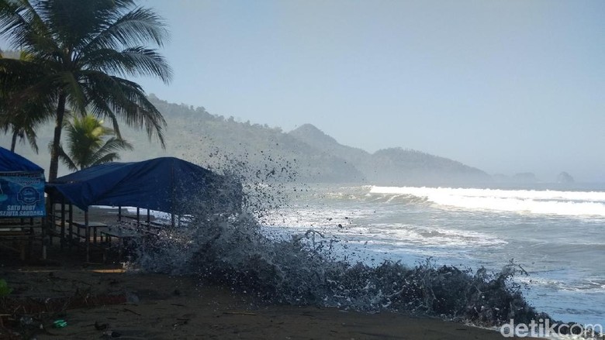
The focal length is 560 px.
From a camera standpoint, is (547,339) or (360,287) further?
(360,287)

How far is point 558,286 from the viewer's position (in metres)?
11.1

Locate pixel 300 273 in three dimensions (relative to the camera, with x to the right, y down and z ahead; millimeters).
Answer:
(-31, 1634, 8852)

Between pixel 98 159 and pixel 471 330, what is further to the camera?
pixel 98 159

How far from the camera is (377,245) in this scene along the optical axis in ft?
55.6

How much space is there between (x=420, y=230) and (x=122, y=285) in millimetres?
15231

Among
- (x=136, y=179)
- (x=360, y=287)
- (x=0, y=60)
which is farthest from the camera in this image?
(x=0, y=60)

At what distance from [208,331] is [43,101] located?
11.1 meters

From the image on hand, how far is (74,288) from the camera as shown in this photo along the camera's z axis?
8.39 meters

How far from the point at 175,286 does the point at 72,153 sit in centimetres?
1939

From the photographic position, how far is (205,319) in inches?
272

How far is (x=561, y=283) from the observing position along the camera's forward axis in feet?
37.9

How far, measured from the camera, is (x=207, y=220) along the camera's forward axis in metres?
9.74

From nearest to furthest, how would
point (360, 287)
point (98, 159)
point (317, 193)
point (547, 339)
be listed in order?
point (547, 339), point (360, 287), point (98, 159), point (317, 193)

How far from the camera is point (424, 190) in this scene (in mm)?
69562

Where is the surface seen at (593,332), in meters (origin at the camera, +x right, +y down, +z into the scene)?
(3.99, 2.23, 7.66)

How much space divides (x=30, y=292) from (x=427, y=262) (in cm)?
652

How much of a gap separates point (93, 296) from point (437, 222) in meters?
21.0

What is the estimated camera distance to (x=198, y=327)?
255 inches

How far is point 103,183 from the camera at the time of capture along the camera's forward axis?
1145 centimetres

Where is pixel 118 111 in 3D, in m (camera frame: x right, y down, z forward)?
(-5.30, -1.69, 16.06)

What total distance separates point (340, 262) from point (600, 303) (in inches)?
180

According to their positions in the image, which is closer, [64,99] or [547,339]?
[547,339]
